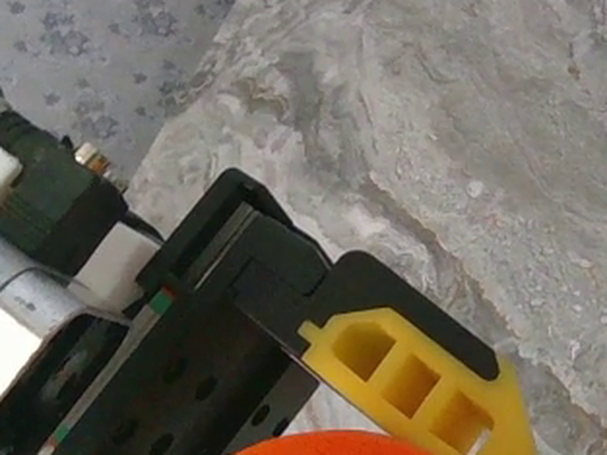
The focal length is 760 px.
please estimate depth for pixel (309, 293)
0.15 meters from the camera.
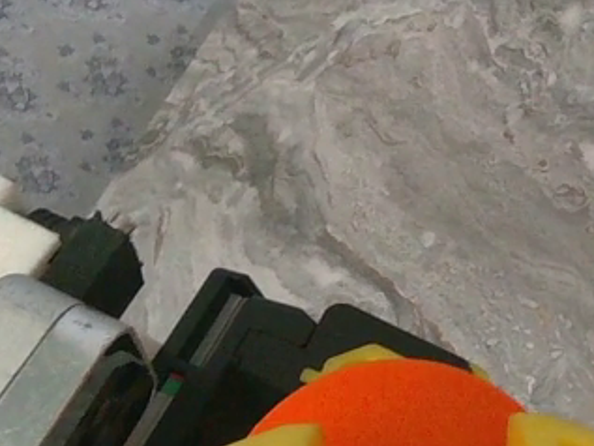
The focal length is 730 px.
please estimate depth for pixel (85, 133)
0.76 meters from the camera.
